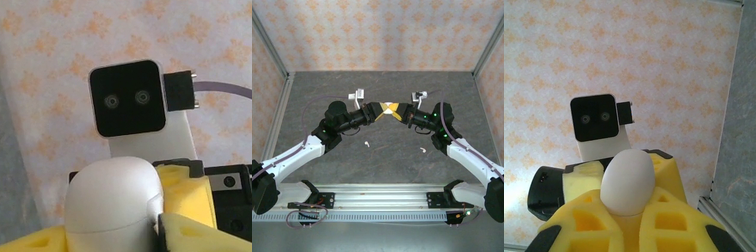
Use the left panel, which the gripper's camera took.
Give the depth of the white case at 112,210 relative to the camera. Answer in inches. 3.3 inches
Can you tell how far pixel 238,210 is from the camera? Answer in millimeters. 176 millimeters
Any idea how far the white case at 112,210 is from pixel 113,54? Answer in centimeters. 63.6 centimeters
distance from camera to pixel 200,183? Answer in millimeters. 128 millimeters
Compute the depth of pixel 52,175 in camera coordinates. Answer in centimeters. 73.6 centimeters
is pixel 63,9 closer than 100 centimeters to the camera yes
